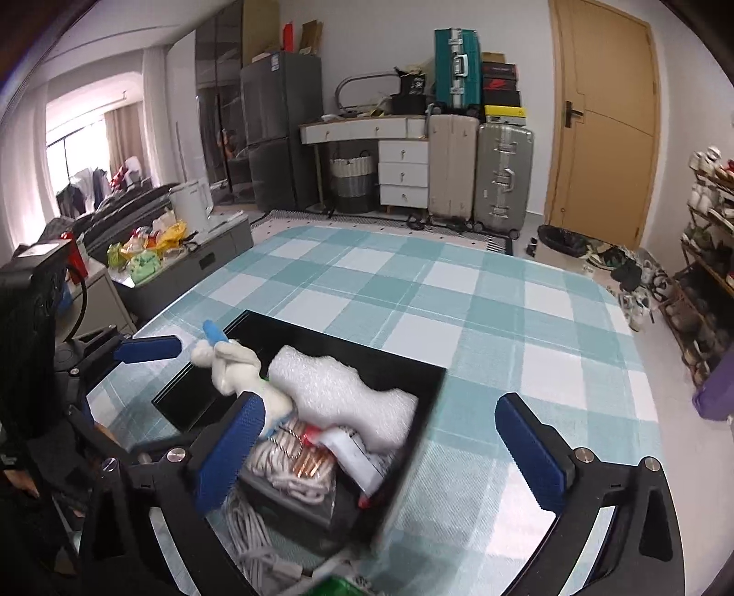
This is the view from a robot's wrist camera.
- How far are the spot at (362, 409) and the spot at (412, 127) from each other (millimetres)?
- 1842 millimetres
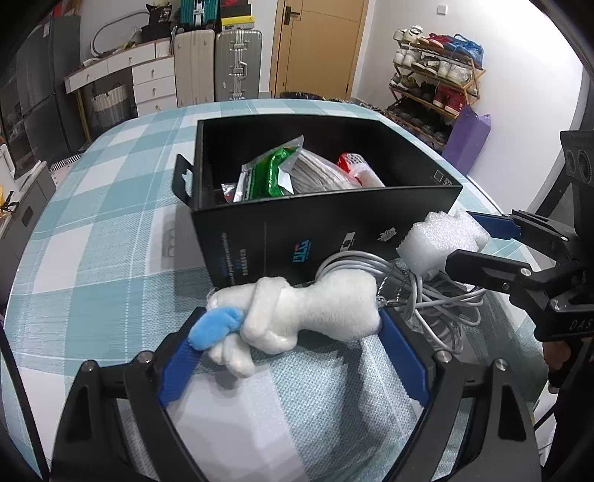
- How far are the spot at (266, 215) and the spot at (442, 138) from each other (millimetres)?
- 1538 millimetres
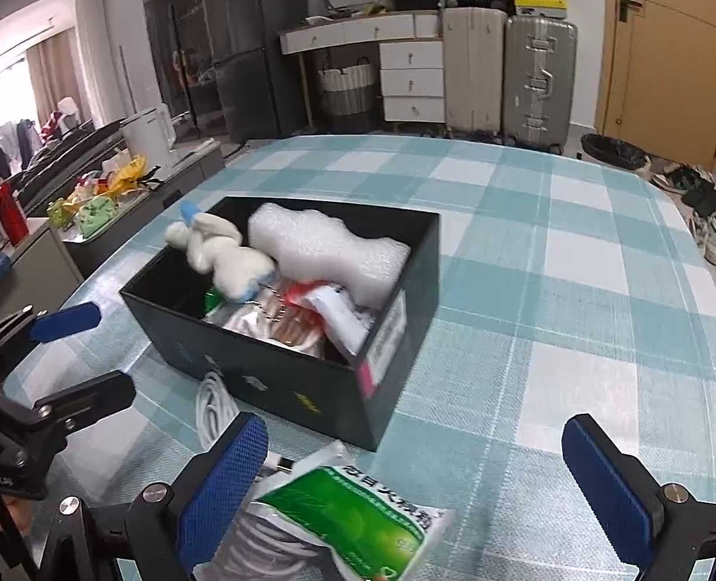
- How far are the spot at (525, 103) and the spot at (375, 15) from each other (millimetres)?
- 902 millimetres
